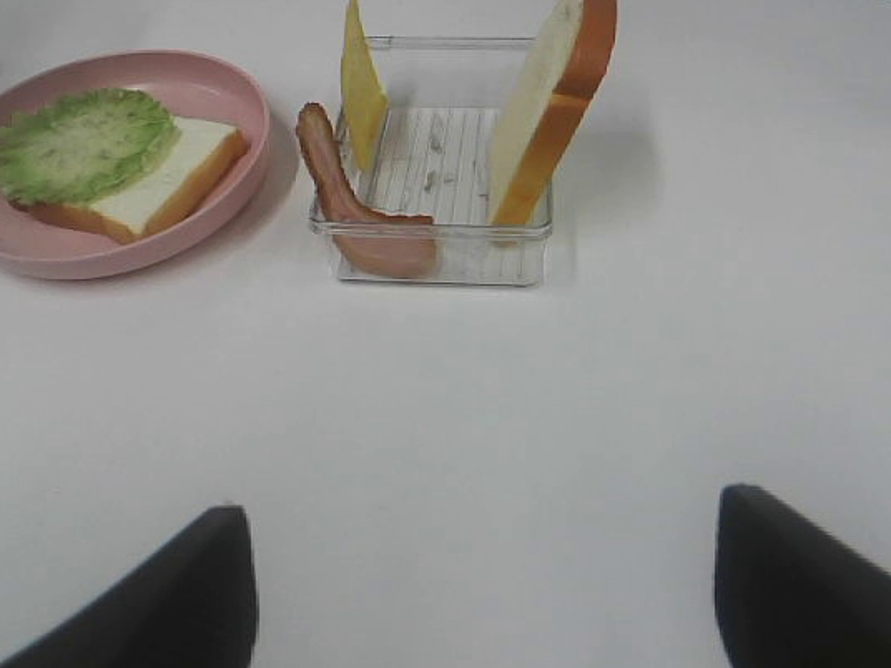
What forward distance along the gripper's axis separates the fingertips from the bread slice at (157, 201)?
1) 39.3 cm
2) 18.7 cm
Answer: 1
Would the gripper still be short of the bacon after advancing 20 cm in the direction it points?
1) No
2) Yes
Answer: 2
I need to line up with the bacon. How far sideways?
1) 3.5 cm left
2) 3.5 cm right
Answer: 1
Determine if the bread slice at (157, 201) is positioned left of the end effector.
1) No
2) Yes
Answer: 2
